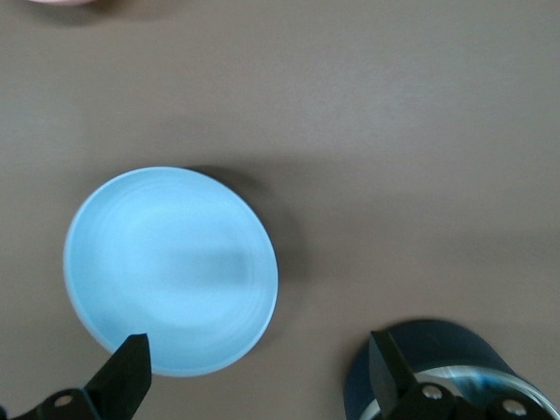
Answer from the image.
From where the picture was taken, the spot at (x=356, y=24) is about 0.309 m away.
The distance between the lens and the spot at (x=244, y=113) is 0.329 m.
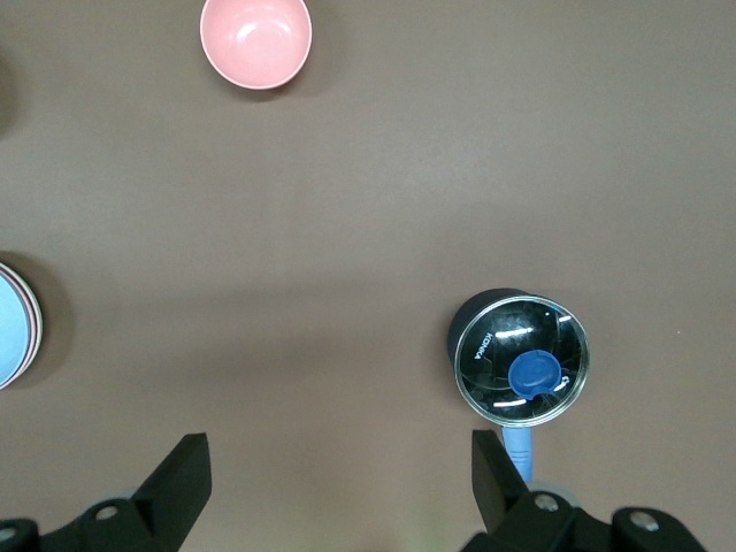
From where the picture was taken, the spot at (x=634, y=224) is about 0.622 m away.
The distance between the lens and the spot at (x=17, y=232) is 0.628 m.
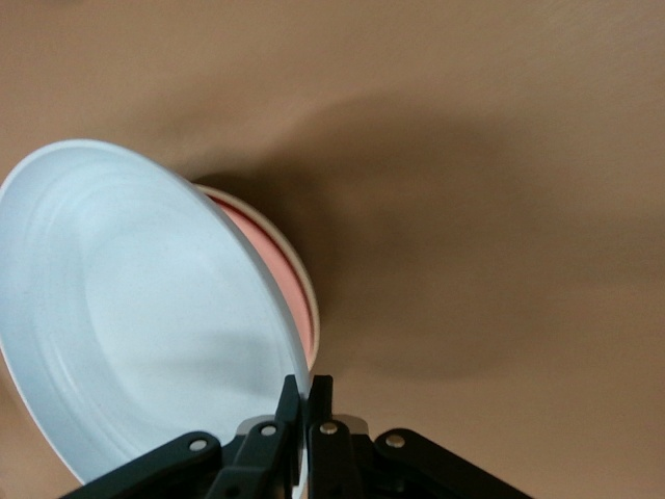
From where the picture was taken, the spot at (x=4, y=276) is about 0.208 m away.
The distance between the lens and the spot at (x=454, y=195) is 0.246 m.
